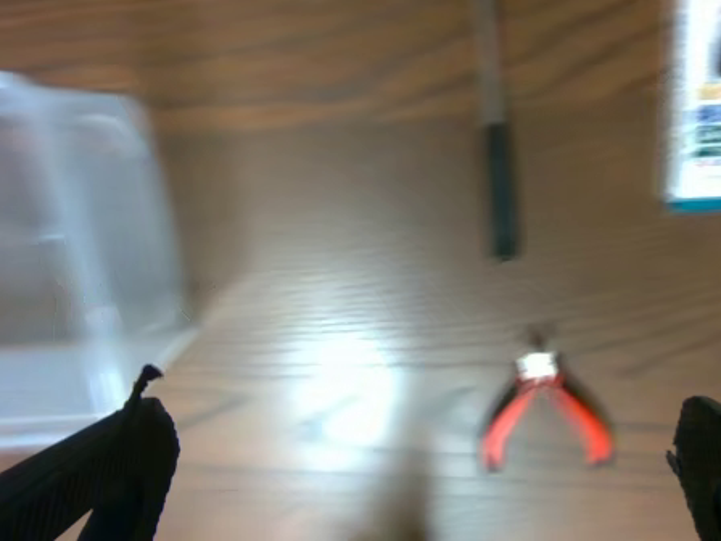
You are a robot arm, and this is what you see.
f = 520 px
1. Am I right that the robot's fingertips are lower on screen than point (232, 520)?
No.
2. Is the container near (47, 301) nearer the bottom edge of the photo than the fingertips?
No.
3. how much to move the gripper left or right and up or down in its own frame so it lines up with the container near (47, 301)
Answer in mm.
The alignment correction needed for the container near (47, 301) in gripper coordinates is 263 mm left and 113 mm down.
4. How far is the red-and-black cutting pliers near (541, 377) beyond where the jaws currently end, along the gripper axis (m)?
0.204 m forward.
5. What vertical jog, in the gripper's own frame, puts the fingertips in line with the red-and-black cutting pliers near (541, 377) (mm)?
The TCP, moving up or down in gripper coordinates to center on the red-and-black cutting pliers near (541, 377), needs to go 147 mm down.
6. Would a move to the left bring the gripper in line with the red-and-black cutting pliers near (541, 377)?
no
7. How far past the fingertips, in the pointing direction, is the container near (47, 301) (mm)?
Still 241 mm.
